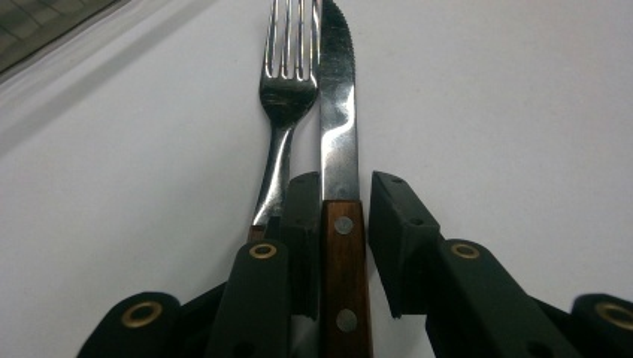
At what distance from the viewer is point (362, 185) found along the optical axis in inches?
3.99

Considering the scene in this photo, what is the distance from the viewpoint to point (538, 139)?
13.0cm

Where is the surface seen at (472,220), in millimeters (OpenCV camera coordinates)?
(55, 15, 115)

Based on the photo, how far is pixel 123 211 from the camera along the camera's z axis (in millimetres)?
112

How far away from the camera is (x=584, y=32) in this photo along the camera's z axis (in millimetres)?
155

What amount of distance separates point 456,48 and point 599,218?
0.089 meters

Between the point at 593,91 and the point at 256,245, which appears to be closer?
the point at 256,245

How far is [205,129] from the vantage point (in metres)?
0.126

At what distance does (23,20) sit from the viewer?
0.409 ft

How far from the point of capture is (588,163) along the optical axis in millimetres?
126

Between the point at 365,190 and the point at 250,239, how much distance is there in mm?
40

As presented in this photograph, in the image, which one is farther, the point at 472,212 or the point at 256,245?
the point at 472,212

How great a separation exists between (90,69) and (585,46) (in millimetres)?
223

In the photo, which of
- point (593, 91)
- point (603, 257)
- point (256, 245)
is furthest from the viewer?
point (593, 91)

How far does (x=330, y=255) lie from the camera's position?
8.6cm

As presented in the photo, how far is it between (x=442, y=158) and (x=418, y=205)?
0.170ft

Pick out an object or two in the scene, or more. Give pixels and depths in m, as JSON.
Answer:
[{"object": "steel fork", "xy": [287, 81], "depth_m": 0.136}, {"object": "knife", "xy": [338, 126], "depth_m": 0.115}]

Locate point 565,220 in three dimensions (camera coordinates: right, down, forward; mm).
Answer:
(90, 15, 116)
